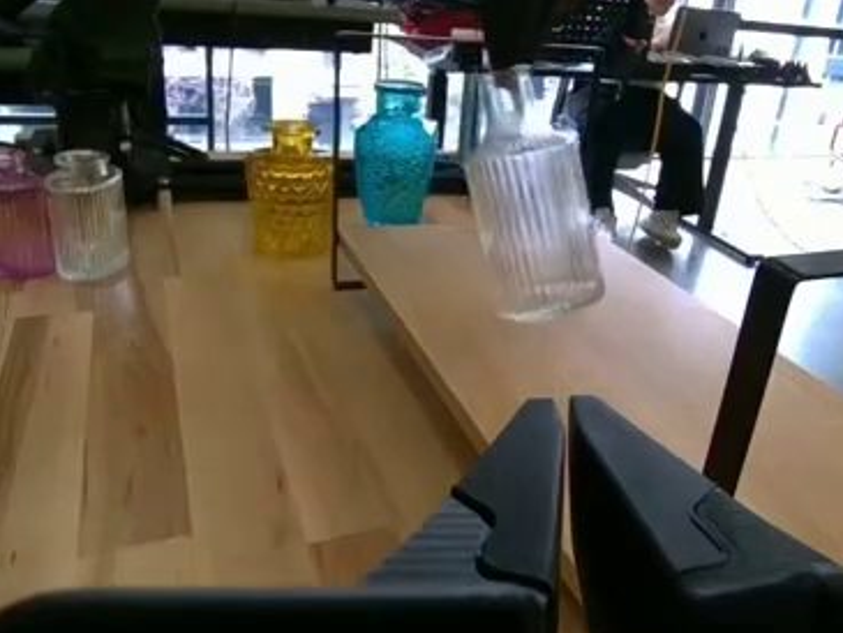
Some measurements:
In a horizontally flipped copy of this photo, which side of the blue vase located at (393, 139) would the pink vase located at (3, 195) be on: right or left?
right

Would 'it's to the left of the blue vase located at (393, 139)' be a correct hint for locating the pink vase located at (3, 195) in this photo?
yes

